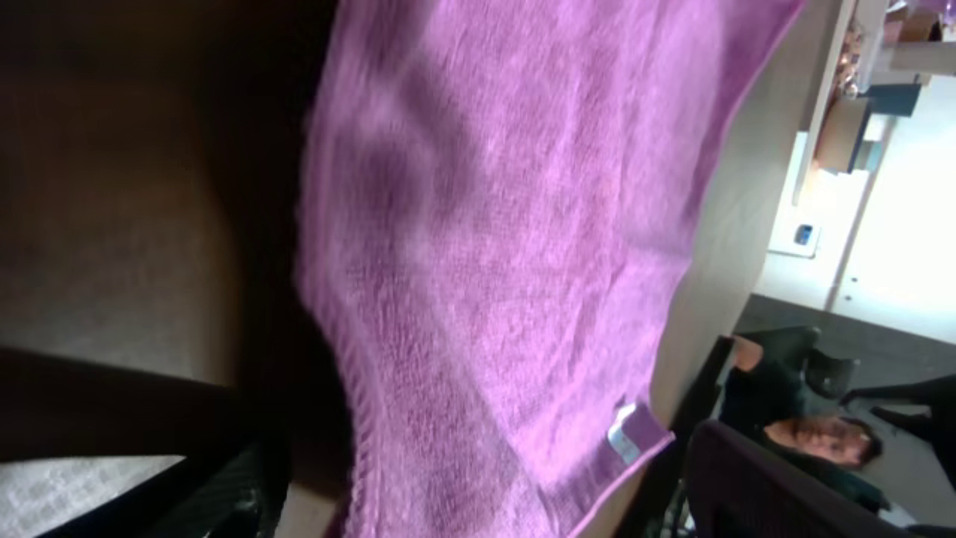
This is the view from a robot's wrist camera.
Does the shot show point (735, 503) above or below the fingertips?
Below.
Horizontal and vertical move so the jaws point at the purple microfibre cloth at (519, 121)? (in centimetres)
1.1cm right and 5.0cm up.
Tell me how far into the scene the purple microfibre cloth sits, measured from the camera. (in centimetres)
13.3cm.
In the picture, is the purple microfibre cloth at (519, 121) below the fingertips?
No.
